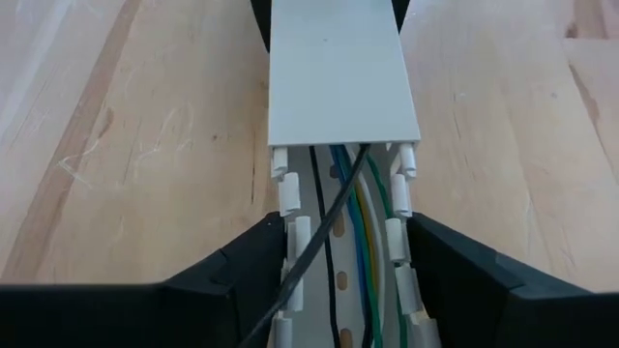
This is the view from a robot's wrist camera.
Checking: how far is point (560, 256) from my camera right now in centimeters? About 13.5 centimetres from the camera.
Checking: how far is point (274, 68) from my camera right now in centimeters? About 11.2 centimetres from the camera.
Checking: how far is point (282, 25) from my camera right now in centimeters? About 12.1 centimetres from the camera.
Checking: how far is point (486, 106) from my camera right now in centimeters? About 16.5 centimetres from the camera.
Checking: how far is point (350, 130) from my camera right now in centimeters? About 10.2 centimetres from the camera.
